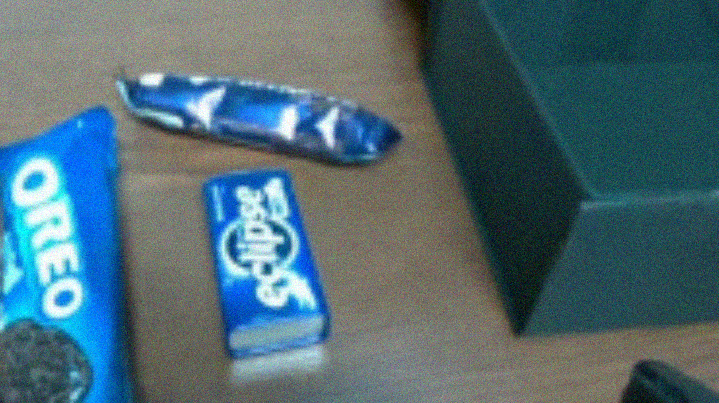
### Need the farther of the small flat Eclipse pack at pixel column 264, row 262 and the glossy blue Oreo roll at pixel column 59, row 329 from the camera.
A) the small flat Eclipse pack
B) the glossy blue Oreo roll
A

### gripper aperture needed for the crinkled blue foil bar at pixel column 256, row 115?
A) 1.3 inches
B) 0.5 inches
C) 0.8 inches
A

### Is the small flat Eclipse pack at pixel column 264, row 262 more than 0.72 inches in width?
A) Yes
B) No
A

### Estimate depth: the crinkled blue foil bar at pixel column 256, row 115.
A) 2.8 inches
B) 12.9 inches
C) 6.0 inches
B

